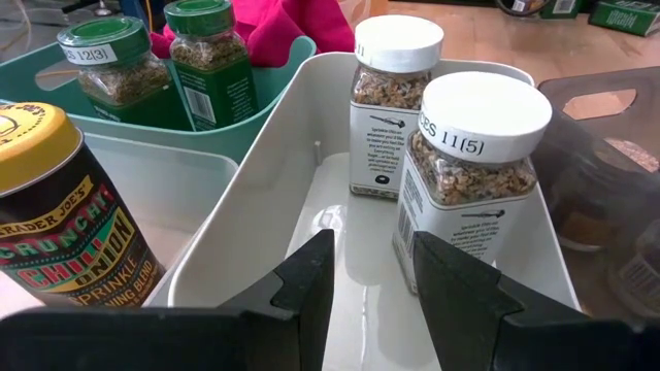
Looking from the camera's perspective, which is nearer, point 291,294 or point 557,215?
point 291,294

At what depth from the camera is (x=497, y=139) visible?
4.48 inches

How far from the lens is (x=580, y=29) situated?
0.52m

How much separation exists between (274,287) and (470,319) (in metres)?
0.04

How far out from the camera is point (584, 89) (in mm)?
201

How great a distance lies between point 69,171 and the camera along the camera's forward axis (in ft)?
0.40

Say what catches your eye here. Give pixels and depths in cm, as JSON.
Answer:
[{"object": "yellow-lidded tin", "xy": [62, 223], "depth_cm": 12.5}, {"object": "teal bin", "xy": [243, 135], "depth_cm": 17.5}, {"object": "white bin", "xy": [258, 206], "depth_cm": 16.7}]

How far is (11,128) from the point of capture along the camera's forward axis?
0.11 metres

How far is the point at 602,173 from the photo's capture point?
0.551ft

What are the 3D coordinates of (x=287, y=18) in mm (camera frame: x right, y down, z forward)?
(-36, -136, 264)

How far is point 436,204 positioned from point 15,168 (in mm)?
149

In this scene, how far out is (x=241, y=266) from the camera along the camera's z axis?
0.501ft

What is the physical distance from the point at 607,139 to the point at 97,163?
0.26 metres

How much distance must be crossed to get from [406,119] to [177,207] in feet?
0.50

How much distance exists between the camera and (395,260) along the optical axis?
0.679ft

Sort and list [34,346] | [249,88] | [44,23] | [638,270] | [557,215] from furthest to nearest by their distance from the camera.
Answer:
[44,23], [249,88], [557,215], [638,270], [34,346]

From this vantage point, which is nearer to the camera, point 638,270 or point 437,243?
point 437,243

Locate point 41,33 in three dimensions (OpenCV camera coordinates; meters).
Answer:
(-2.708, -1.446, 3.077)
